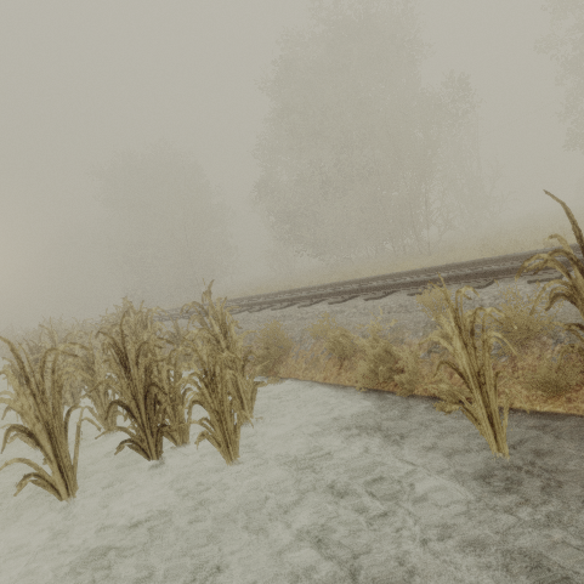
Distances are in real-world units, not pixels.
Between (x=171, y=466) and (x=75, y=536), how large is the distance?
109cm

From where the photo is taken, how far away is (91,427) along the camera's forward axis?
7.30 m

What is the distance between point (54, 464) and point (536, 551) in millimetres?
4384

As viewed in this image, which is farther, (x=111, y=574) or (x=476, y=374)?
(x=111, y=574)

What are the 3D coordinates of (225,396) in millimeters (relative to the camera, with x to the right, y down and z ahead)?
(-674, 1057, 4100)

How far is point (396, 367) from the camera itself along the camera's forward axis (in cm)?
503

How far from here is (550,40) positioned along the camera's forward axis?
21030 mm

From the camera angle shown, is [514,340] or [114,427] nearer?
[514,340]

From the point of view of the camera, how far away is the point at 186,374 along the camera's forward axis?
914 cm

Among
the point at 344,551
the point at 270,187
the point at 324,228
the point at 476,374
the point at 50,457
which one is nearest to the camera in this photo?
the point at 344,551

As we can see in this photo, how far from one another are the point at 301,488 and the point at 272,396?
2.58m

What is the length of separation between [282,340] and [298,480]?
10.9 ft

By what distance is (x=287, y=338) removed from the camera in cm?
688

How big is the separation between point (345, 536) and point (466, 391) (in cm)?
187

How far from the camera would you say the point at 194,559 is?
3.10 m

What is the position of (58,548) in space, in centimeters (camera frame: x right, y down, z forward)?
(-210, 231, 379)

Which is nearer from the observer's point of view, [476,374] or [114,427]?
[476,374]

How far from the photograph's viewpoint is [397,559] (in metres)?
2.53

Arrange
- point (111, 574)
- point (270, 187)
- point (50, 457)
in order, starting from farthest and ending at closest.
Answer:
point (270, 187) > point (50, 457) > point (111, 574)
